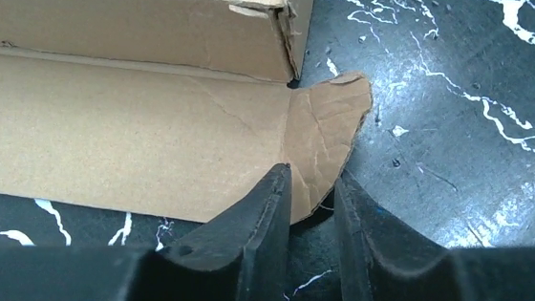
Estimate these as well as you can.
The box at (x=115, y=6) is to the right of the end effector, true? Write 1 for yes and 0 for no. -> 0
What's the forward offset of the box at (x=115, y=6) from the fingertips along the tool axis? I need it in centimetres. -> 2.7 cm
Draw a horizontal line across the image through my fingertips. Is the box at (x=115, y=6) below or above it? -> above
